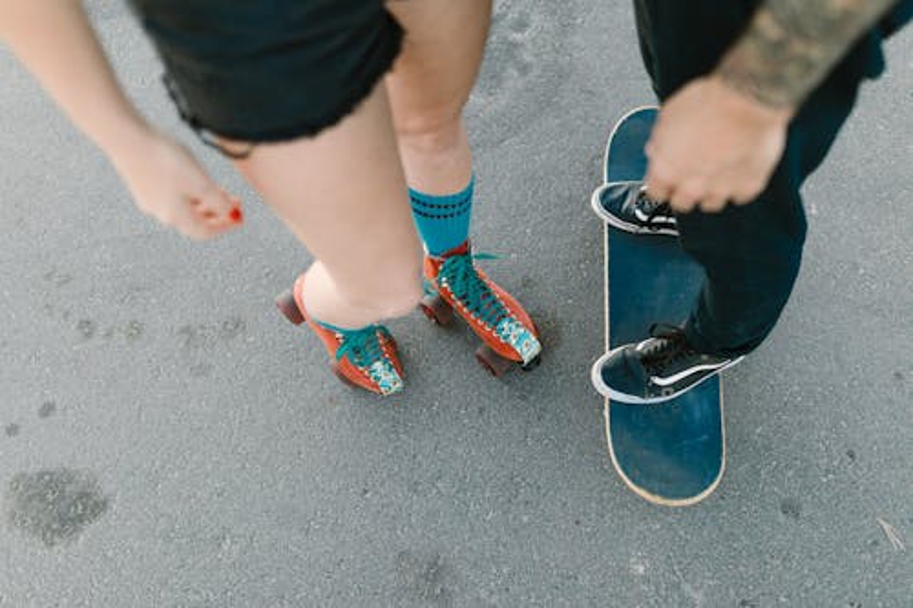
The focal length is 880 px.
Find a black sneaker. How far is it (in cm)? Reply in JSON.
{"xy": [654, 367], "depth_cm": 155.8}
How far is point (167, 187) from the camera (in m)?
1.041
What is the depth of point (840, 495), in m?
1.584
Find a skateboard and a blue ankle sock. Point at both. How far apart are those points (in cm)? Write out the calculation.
Skateboard: pixel (632, 305), depth ≈ 177.7 cm
Blue ankle sock: pixel (442, 218), depth ≈ 152.1 cm
Gap in the image plane ≈ 41.0 cm
Depth gap = 177.7 - 152.1 = 25.6 cm
Distance = √(gap in the image plane² + depth gap²) = √(41.0² + 25.6²) = 48.3 cm
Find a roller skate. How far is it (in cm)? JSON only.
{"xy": [479, 311], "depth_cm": 171.0}
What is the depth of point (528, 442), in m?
1.666
